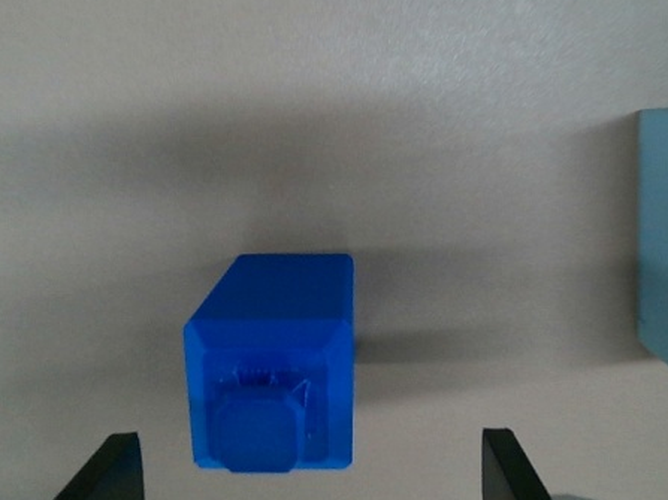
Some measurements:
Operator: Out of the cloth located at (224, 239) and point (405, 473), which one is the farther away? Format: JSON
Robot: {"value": null}
Operator: Which is farther away in this picture, the table located at (317, 20) or point (265, 384)? Format: JSON
Robot: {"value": "table located at (317, 20)"}
